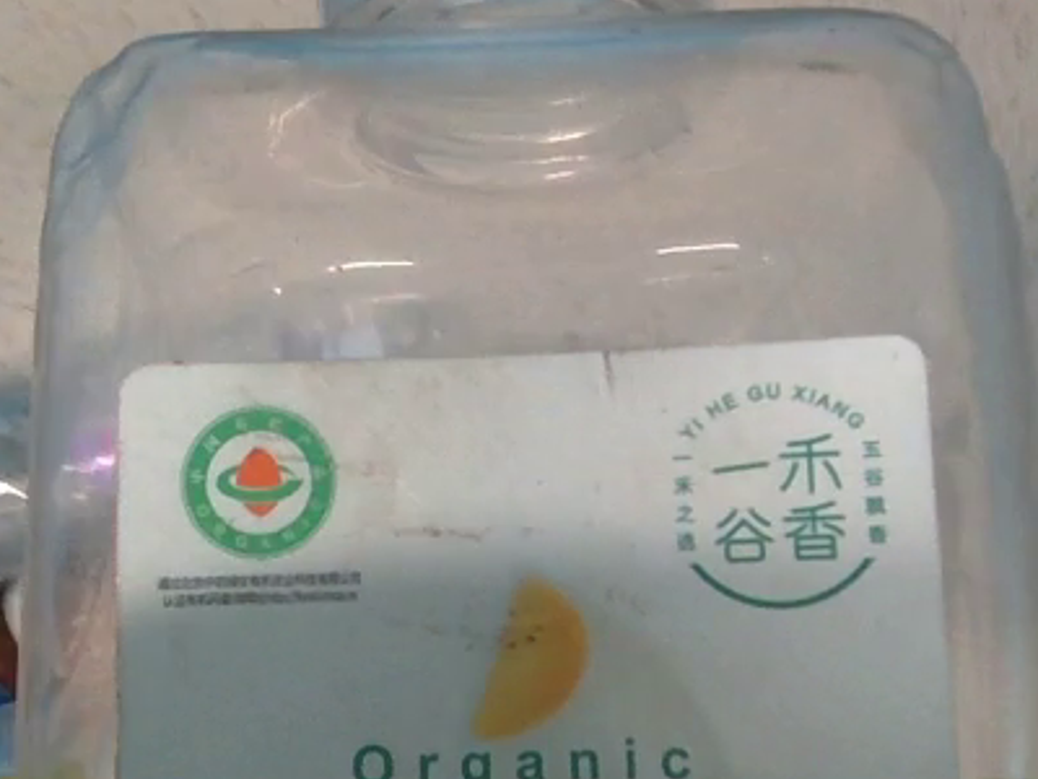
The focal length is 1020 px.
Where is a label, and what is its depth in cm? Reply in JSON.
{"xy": [535, 702], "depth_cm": 6.9}
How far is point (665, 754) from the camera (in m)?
0.069
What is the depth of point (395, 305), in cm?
7.5
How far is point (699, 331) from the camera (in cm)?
7.5
